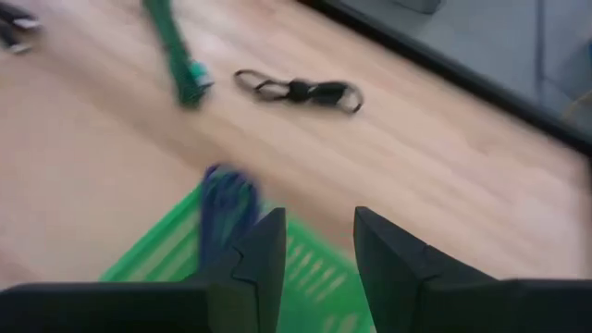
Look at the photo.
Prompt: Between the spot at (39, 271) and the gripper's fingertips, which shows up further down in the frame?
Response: The spot at (39, 271)

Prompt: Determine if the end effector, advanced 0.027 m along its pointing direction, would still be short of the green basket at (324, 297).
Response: Yes

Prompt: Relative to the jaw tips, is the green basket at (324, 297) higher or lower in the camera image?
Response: Lower

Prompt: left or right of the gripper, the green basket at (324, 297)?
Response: Right

